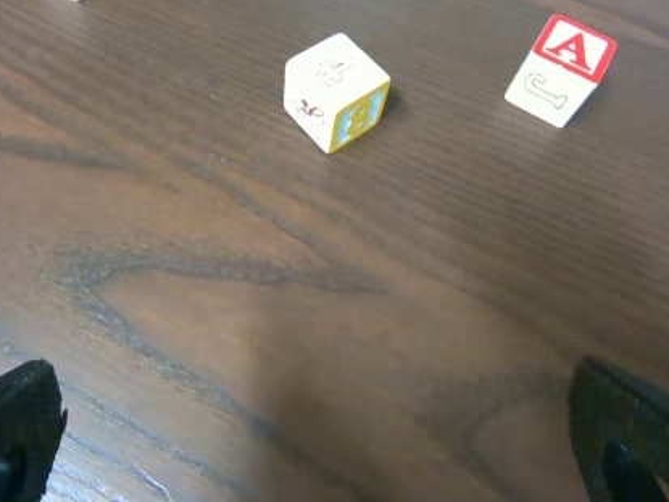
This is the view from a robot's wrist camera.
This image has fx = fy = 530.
In the wrist camera, up or down from the end effector centerline, how far is the cube at (337, 83)? Measure in centimetres. Up by 3.1 cm
The cube at (337, 83): left or right of the hand? Right
How far back from the lens is the cube at (337, 83)? Measure in centimetres. About 20.2 cm
